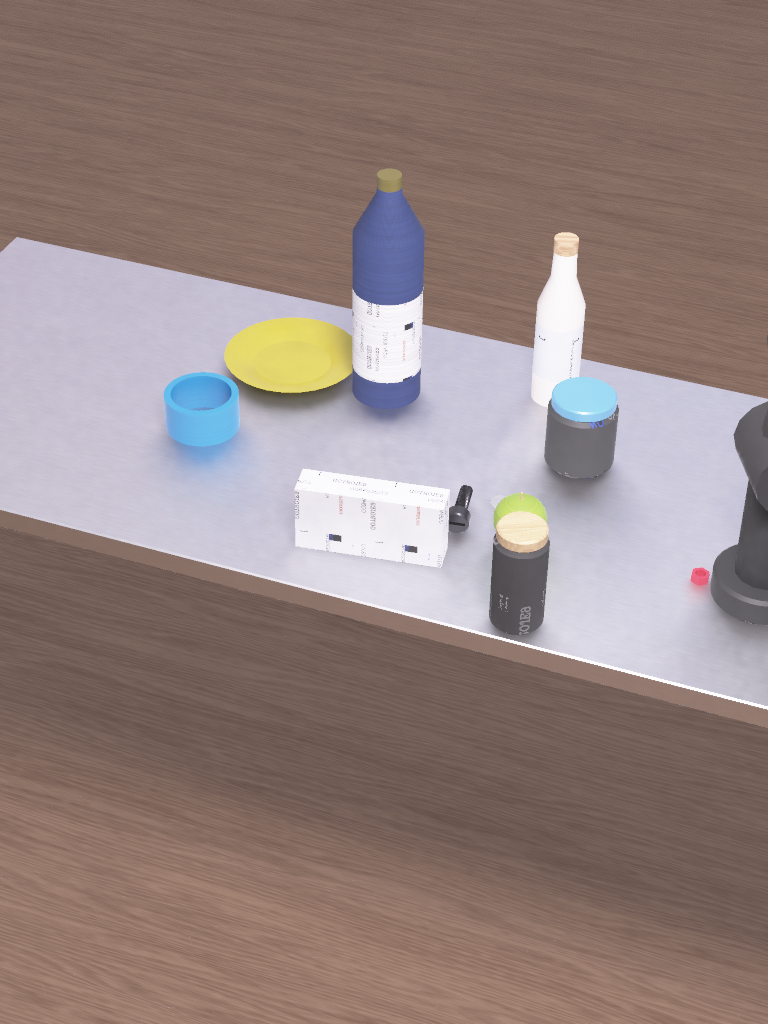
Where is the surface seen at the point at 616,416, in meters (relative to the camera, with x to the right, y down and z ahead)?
(0.279, -0.115, 2.311)

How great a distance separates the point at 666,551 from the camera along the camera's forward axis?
88.08 inches

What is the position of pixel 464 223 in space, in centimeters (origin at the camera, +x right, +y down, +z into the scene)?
(18.6, -66.8, 445.8)

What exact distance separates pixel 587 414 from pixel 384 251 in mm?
313

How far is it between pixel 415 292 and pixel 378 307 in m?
0.049

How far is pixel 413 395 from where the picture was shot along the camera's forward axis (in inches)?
96.99

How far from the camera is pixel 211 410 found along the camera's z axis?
236.6cm

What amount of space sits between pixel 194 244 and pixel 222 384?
2.010 m

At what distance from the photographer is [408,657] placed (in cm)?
329.1

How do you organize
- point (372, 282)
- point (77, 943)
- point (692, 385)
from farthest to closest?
point (77, 943), point (692, 385), point (372, 282)

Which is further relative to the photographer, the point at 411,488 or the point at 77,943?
the point at 77,943

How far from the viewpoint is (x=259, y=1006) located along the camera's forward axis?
271.6cm

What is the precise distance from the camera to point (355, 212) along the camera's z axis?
14.739 ft

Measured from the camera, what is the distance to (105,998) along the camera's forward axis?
272.4 cm

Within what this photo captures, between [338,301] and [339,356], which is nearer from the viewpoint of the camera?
[339,356]

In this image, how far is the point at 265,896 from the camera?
2873mm
